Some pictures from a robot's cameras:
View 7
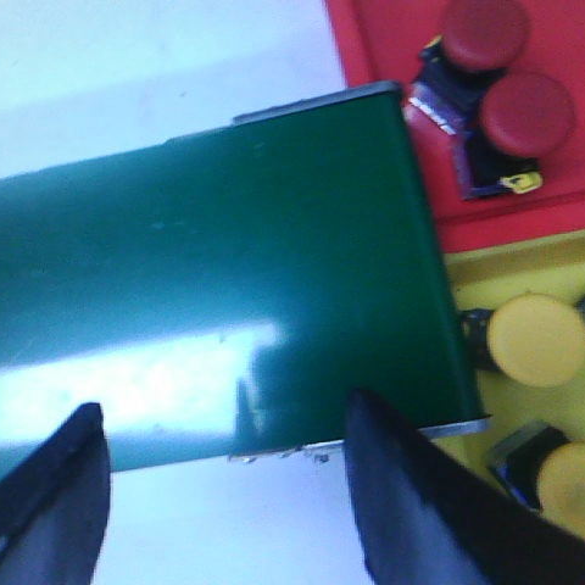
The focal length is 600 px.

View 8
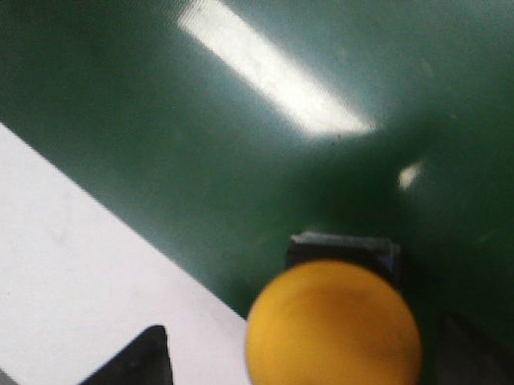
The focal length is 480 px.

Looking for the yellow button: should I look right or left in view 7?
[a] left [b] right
[b] right
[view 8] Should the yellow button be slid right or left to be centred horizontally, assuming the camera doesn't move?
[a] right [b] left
[b] left
